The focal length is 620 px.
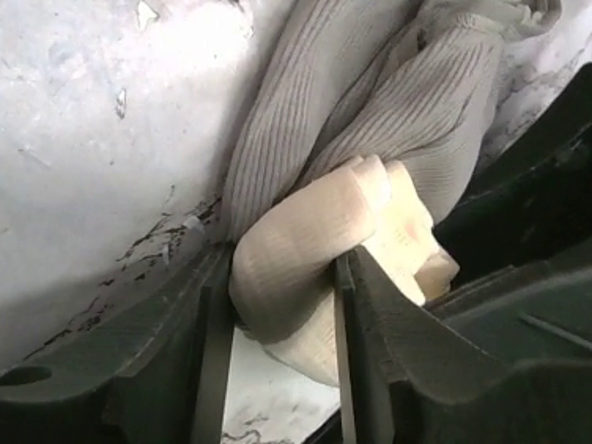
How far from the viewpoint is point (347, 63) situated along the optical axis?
0.155 meters

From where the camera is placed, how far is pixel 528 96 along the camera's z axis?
26.3 cm

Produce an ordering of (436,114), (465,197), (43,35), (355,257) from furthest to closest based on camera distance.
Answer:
(465,197), (436,114), (355,257), (43,35)

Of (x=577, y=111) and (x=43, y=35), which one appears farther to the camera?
(x=577, y=111)

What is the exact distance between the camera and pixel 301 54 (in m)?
0.142

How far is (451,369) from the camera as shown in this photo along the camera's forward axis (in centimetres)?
7.6

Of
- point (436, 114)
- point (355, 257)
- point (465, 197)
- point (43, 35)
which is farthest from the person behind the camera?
point (465, 197)

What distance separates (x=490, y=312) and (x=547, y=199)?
0.216 ft

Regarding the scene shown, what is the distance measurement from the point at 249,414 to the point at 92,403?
133 millimetres

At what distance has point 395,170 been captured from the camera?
0.506 feet

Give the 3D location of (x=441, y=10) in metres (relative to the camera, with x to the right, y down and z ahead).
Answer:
(0.039, -0.057, 0.162)

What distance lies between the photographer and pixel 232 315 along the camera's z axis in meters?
0.151

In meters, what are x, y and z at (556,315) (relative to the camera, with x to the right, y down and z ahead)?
(0.073, 0.026, 0.173)

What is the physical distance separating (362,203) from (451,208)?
62 millimetres

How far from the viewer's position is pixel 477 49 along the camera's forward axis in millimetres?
162

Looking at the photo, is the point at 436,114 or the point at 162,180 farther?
the point at 436,114

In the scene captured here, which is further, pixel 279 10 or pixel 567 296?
pixel 567 296

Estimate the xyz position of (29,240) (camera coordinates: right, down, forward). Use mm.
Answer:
(-50, 3, 116)

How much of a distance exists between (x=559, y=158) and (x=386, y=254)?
0.281 ft

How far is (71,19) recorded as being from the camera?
10.8cm

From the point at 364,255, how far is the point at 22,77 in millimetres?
75

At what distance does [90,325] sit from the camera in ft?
0.437

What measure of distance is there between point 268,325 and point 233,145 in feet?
0.141
